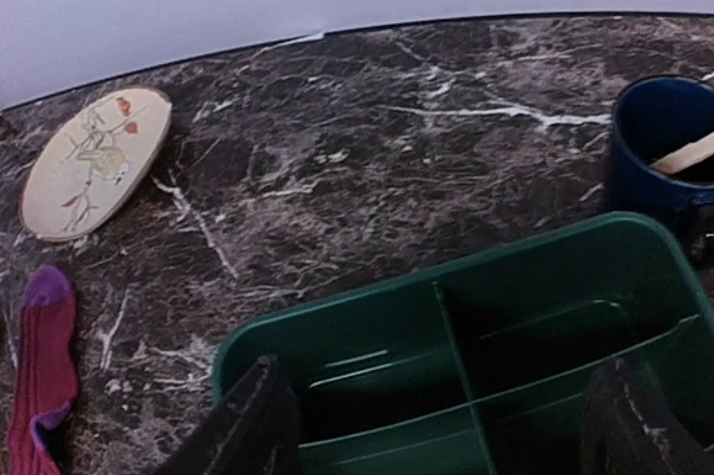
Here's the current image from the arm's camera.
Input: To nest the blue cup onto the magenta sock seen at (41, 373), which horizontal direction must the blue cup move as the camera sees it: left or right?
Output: Left
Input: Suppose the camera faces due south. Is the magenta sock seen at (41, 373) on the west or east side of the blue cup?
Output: East
